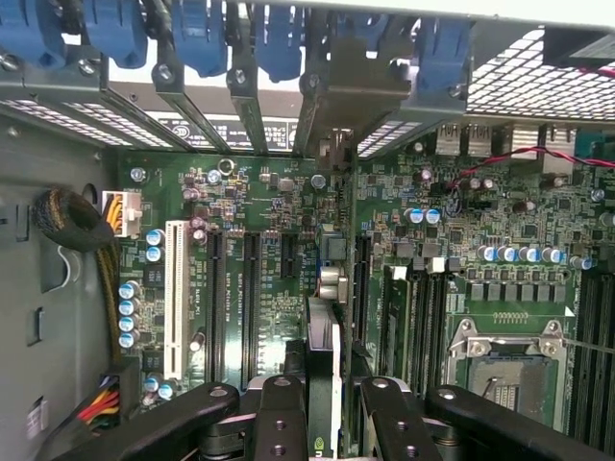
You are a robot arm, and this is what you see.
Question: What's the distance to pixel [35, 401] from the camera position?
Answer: About 0.154 m

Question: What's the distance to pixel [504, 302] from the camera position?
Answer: About 0.226 m

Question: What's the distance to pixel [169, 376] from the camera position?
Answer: About 0.202 m

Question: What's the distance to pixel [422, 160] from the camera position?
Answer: About 0.217 m

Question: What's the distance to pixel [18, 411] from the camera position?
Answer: About 0.144 m

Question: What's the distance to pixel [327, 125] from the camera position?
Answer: About 0.137 m

